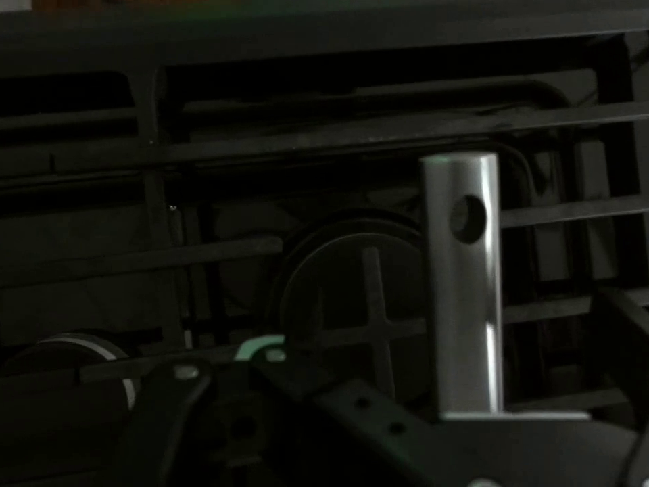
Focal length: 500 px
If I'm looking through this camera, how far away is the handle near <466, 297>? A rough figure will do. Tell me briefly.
Roughly 15 centimetres.
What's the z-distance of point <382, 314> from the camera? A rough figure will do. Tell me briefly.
Around 25 centimetres.
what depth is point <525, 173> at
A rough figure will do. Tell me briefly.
Roughly 30 centimetres from the viewpoint.
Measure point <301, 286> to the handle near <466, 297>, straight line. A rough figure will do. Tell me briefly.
Roughly 15 centimetres.
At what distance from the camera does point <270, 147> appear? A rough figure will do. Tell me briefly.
Roughly 25 centimetres from the viewpoint.
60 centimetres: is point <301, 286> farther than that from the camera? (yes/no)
No
